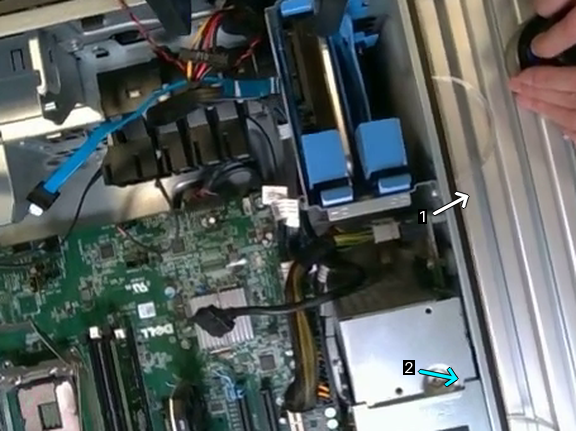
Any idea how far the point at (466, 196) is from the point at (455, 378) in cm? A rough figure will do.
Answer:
Roughly 21 centimeters.
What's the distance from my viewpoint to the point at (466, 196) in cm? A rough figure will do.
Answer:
The depth is 42 centimeters.
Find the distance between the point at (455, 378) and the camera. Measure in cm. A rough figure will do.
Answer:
Approximately 25 centimeters.
